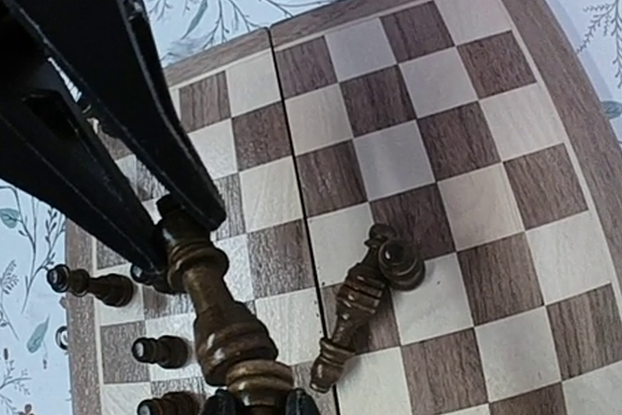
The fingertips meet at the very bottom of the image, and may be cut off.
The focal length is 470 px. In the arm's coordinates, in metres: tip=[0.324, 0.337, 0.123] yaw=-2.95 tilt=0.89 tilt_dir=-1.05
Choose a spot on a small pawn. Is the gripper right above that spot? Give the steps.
Small pawn: pixel (175, 407)
Spot straight below the gripper: (261, 413)
Gap right in the image ≈ -0.072 m
Gap up in the image ≈ -0.009 m
Image right, in the arm's axes = (cos(yaw), sin(yaw)) = (cos(-2.95), sin(-2.95)) = (-0.982, -0.190)
Image up, in the arm's axes = (-sin(yaw), cos(yaw)) = (0.190, -0.982)
Move = gap right × image right + gap up × image up = -0.072 × (-0.982, -0.190) + (-0.009) × (0.190, -0.982) = (0.069, 0.023) m
Target = tip + move = (0.324, 0.337) + (0.069, 0.023) = (0.393, 0.360) m
Length of the move = √(0.069² + 0.023²) = 0.073 m
Lined up (within 0.02 m)? 0.073 ≥ 0.02, so no
